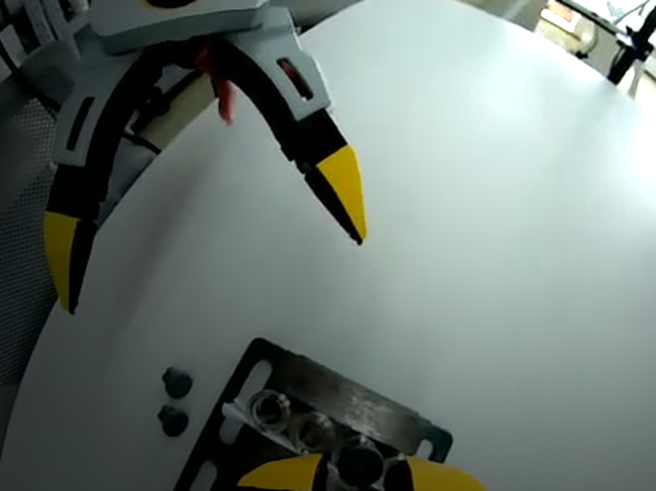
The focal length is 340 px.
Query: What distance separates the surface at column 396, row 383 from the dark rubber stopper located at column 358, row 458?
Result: 8.6 cm
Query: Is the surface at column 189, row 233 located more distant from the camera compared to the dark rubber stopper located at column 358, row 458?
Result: Yes
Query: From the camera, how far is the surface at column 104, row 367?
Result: 18.9 cm
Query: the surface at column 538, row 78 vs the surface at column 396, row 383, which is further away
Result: The surface at column 538, row 78
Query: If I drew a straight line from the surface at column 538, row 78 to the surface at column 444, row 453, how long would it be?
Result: 47.1 cm
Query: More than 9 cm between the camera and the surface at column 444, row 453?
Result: Yes
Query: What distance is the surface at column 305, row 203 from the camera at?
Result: 24.7 cm
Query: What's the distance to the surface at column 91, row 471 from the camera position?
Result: 15.3 cm
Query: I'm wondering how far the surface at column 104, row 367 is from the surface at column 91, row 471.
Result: 7.8 cm
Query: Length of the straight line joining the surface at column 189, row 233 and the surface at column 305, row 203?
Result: 8.9 cm
